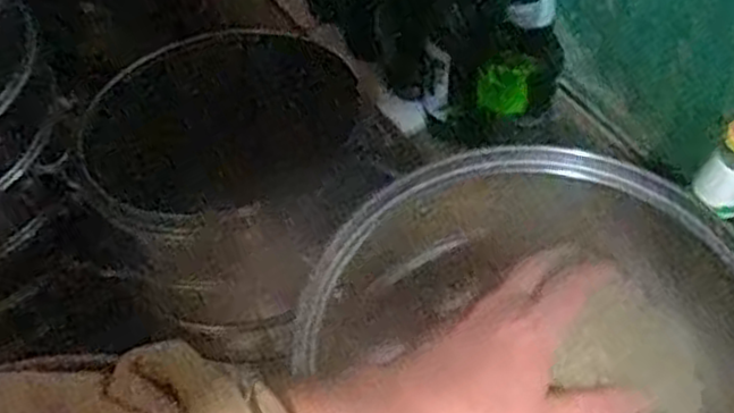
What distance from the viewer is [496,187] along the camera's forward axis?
62.7cm

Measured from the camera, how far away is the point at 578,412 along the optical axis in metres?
0.434

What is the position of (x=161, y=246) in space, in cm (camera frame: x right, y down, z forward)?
(-17.7, 3.5, 75.0)

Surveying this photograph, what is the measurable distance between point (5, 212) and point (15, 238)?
2.5cm

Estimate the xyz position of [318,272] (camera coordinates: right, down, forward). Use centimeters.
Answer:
(-3.0, 4.1, 53.5)

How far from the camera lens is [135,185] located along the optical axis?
73.8cm

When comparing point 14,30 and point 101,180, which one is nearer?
point 14,30

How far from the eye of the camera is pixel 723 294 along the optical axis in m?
0.579

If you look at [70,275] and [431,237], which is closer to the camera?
[431,237]

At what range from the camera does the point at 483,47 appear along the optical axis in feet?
2.498

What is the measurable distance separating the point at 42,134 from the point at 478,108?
1.223 ft

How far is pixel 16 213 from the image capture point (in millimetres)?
679

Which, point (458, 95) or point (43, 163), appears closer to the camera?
point (43, 163)

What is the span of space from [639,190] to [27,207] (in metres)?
0.465

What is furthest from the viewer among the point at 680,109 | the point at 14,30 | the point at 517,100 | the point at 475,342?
the point at 517,100

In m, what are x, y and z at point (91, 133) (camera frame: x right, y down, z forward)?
(-0.221, -0.059, 0.698)

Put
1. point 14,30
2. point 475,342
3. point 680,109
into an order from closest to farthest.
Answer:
point 475,342 → point 14,30 → point 680,109

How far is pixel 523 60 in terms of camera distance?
760mm

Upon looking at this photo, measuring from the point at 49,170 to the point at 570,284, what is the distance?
0.428 meters

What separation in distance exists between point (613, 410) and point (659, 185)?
19.7 centimetres

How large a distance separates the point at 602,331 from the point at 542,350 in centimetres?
4.7

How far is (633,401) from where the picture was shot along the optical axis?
1.446 feet

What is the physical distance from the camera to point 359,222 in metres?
0.552
